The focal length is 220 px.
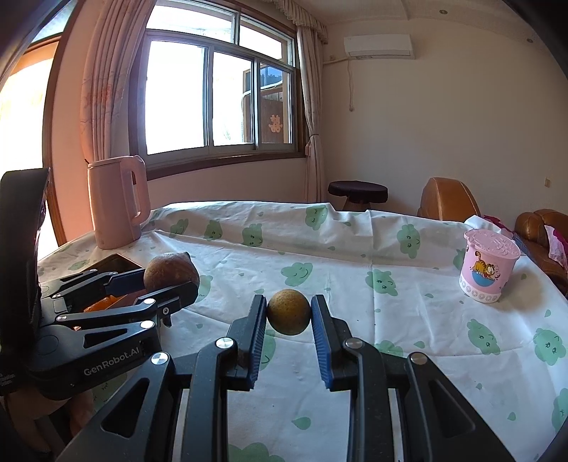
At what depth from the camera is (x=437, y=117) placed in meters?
1.542

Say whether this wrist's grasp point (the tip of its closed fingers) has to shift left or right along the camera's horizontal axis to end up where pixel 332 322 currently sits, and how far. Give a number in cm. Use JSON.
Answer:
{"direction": "right", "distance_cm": 1.9}

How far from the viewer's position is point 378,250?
1.111 feet

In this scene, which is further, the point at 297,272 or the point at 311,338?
the point at 297,272

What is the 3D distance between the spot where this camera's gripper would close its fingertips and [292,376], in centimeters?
8.4

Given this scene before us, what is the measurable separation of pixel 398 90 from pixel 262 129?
1.537 m

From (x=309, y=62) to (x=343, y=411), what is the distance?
8.522ft

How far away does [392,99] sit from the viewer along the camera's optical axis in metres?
1.752

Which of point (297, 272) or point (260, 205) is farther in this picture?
point (260, 205)

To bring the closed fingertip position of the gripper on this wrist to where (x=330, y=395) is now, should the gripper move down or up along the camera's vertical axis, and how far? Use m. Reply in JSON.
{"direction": "down", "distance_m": 0.085}

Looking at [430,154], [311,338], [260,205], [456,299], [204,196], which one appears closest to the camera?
[311,338]

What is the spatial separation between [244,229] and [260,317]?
0.328 metres

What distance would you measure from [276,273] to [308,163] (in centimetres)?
215.7

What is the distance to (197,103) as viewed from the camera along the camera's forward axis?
4.031 feet

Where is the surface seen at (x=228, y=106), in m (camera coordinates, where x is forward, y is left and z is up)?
(1.464, 0.468, 1.120)

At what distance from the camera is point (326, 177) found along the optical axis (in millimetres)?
2503

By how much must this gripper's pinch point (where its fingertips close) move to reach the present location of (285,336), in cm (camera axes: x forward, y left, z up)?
(7.8, 0.2, -5.6)

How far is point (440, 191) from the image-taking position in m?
1.027

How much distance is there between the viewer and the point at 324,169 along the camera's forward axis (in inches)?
92.74

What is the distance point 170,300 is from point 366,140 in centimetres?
250.2

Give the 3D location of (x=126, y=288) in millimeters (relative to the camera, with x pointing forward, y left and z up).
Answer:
(146, 135, -36)

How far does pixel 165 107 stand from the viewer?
1.042 metres

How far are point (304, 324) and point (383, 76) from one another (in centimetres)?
266.3

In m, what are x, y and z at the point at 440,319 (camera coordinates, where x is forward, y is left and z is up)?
(0.205, -0.187, -0.091)

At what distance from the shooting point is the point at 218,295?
269 millimetres

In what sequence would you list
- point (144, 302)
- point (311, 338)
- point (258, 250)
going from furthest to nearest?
point (258, 250)
point (311, 338)
point (144, 302)

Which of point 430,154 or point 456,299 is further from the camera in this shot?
point 430,154
